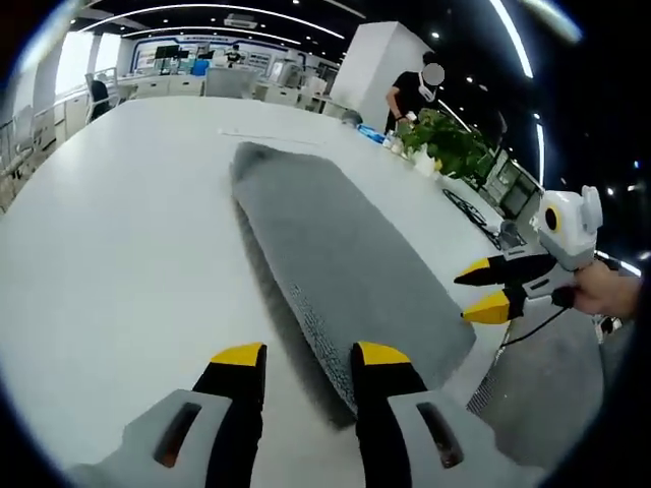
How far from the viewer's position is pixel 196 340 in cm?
12.0

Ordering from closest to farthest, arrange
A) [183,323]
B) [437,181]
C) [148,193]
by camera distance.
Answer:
[183,323]
[148,193]
[437,181]

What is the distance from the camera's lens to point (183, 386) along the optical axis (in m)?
0.09

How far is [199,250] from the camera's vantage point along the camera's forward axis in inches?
6.79

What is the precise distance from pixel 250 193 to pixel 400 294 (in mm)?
189

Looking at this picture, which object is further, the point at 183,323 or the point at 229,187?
the point at 229,187

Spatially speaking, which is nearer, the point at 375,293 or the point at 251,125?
the point at 375,293

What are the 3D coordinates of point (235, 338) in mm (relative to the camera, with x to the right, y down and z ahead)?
(-58, 64, 133)

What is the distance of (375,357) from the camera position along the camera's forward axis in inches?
3.55

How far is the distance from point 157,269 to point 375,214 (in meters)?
0.27

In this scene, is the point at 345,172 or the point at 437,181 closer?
the point at 345,172

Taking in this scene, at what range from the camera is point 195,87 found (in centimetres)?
174.3

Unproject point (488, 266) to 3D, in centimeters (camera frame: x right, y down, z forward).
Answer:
(19.4, 2.3, 18.9)

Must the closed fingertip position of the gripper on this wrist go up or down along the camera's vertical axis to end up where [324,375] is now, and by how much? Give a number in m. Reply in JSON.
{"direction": "down", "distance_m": 0.042}

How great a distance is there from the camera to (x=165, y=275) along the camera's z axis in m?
0.14

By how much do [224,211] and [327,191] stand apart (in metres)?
0.14

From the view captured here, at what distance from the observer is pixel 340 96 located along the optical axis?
2.91 meters

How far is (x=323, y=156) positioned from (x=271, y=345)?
1.406 ft

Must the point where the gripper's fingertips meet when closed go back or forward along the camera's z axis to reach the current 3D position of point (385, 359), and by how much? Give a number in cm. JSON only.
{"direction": "back", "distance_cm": 3.7}

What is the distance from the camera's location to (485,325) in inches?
9.45

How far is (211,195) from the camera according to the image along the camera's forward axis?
231 millimetres

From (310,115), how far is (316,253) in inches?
35.40

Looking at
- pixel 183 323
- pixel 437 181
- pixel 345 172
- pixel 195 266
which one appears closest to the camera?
pixel 183 323

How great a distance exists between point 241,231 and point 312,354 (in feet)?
0.45

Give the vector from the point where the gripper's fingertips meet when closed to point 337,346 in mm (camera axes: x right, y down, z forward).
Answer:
(14, 12, 1)

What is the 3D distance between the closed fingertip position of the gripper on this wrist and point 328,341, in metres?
0.01

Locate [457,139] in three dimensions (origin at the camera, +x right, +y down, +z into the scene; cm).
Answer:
(50.4, -39.1, 59.4)
